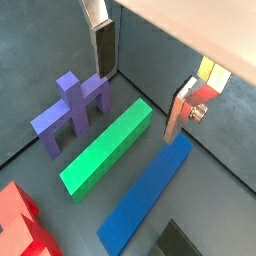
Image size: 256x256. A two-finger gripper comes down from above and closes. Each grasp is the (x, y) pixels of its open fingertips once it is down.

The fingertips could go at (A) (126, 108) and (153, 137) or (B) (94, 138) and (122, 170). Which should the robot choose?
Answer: B

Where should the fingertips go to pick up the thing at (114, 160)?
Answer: [[101, 131], [127, 165]]

